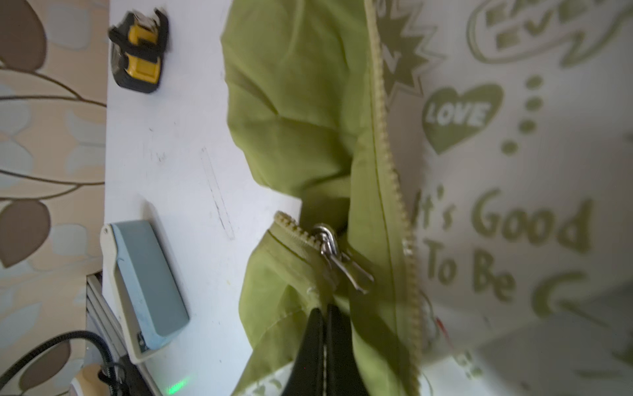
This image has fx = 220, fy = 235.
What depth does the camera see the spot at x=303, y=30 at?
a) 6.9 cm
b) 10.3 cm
b)
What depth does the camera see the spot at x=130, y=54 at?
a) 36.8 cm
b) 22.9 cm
b)
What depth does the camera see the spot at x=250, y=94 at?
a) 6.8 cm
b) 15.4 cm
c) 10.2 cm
c)
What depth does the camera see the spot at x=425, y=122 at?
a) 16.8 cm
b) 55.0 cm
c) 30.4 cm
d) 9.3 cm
d)
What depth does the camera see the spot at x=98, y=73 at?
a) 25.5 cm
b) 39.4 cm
b)
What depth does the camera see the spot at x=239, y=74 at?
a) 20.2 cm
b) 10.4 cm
b)
